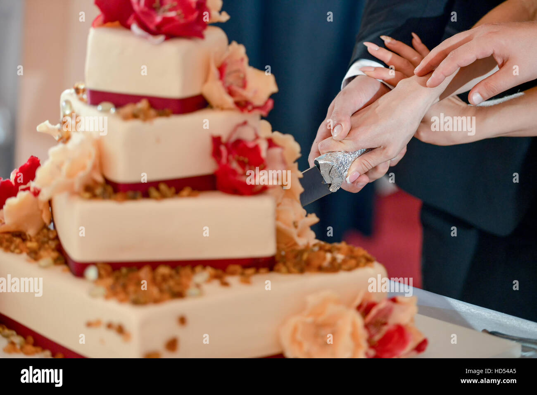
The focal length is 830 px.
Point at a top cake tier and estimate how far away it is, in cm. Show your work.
Pixel: (148, 63)
Endpoints: (85, 67), (224, 53)
Span in pixels = sqrt((224 - 85)**2 + (67 - 53)**2) = 140 px
Physical span ~ 12.0 cm
Depth = focal length * physical span / span in pixels = 830 * 12.0 / 140 = 71.1 cm
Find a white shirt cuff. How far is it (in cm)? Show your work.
Pixel: (358, 72)
Endpoints: (345, 74), (383, 66)
Span in pixels = sqrt((383 - 345)**2 + (74 - 66)**2) = 39 px
Physical span ~ 5.5 cm
Depth = focal length * physical span / span in pixels = 830 * 5.5 / 39 = 117.1 cm
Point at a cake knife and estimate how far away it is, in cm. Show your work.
Pixel: (326, 174)
Endpoints: (300, 198), (369, 148)
Span in pixels = sqrt((369 - 300)**2 + (198 - 148)**2) = 85 px
Physical span ~ 9.9 cm
Depth = focal length * physical span / span in pixels = 830 * 9.9 / 85 = 96.7 cm
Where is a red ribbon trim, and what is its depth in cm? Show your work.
Pixel: (153, 265)
Endpoints: (68, 265), (274, 262)
Span in pixels = sqrt((274 - 68)**2 + (265 - 262)**2) = 206 px
Physical span ~ 18.2 cm
Depth = focal length * physical span / span in pixels = 830 * 18.2 / 206 = 73.3 cm
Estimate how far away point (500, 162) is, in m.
1.217
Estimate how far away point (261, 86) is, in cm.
72.5
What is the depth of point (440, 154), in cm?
128.9
